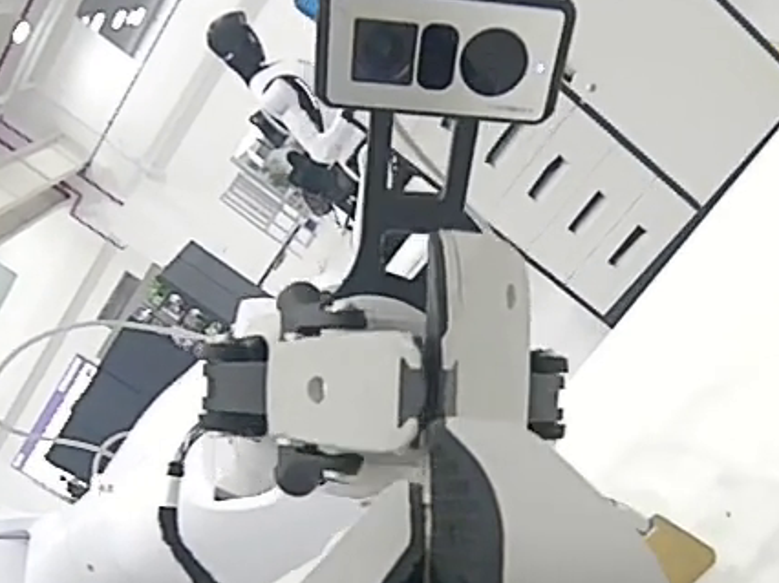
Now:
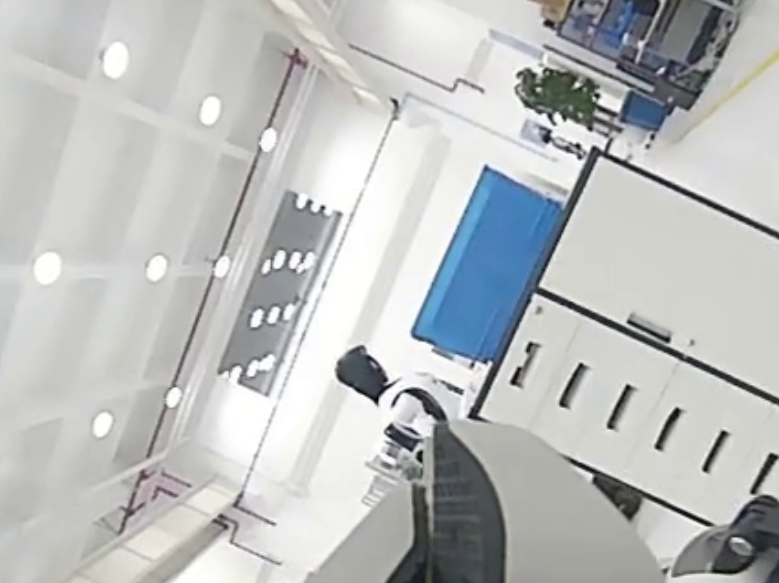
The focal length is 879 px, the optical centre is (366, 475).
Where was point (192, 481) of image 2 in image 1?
[34, 136]
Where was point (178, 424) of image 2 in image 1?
[23, 66]
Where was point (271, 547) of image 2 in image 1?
[115, 228]
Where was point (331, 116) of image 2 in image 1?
out of view
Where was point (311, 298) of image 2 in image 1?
out of view
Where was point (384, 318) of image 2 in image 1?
out of view
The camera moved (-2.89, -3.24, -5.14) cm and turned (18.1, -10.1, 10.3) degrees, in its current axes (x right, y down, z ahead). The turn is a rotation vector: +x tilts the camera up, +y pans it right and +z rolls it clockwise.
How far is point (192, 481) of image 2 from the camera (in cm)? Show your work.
Same point in image 1: (34, 136)
Lens distortion: small
Without the rotation = (34, 136) rotated by (-18.1, 10.1, -10.3) degrees = (190, 481)
Parallax in x = 190 - 192 = -2 px, too small to triangulate
Depth by eye: about 793.4 cm
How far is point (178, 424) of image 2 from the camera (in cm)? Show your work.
Same point in image 1: (23, 66)
Lens distortion: small
Without the rotation = (23, 66) rotated by (-18.1, 10.1, -10.3) degrees = (176, 426)
Parallax in x = 176 - 178 = -2 px, too small to triangulate
Depth by eye: about 784.2 cm
